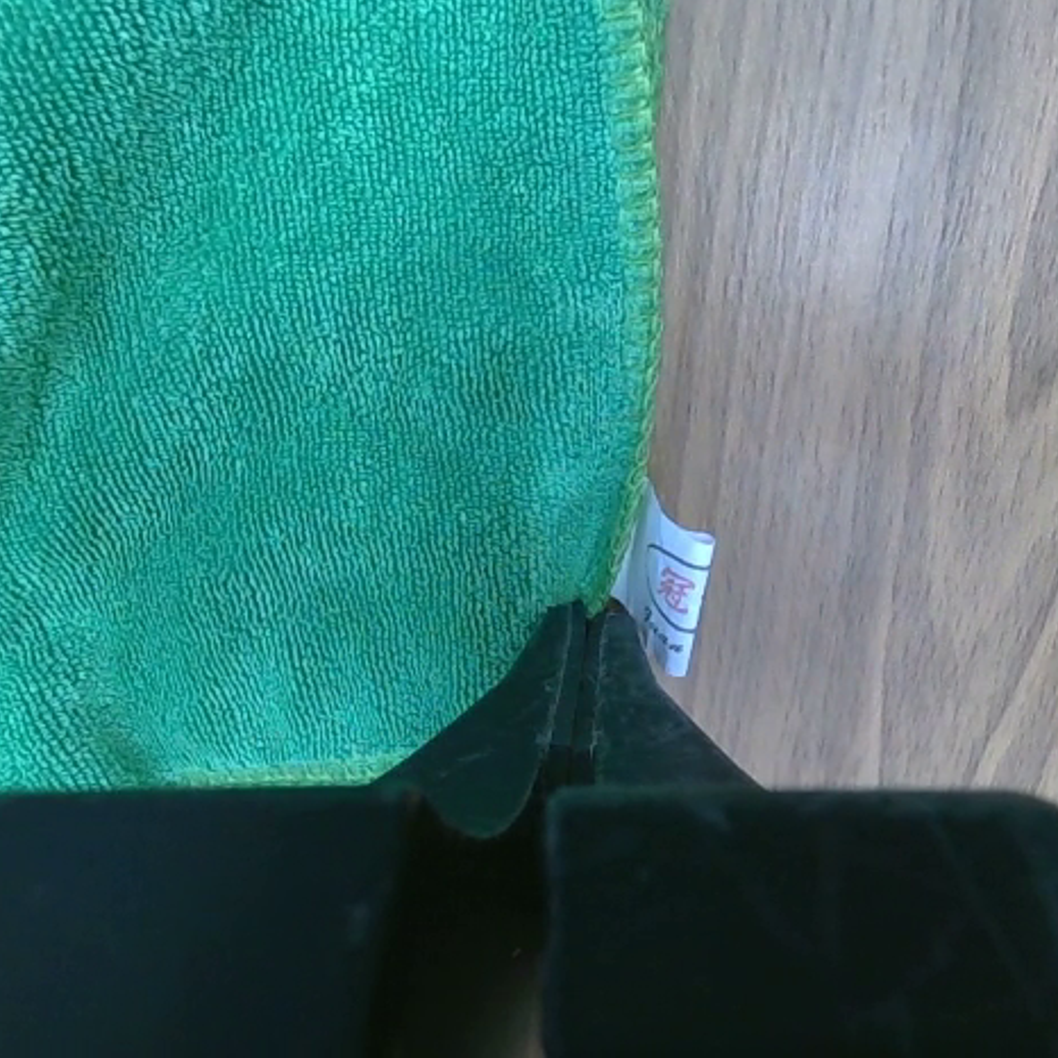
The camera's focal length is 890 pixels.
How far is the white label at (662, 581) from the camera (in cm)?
14.5
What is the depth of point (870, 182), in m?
0.12
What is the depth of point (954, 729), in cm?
16.6
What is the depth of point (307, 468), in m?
0.14
